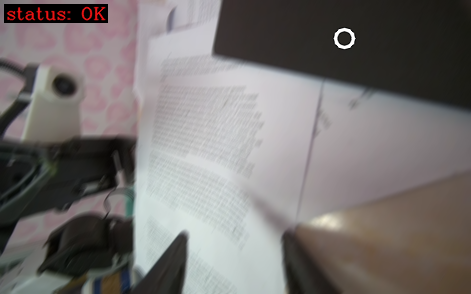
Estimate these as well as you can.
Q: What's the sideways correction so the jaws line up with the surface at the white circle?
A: right by 0.047 metres
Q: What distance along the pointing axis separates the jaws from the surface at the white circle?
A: 0.018 metres
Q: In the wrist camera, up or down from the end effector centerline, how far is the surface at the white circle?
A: up by 0.095 metres
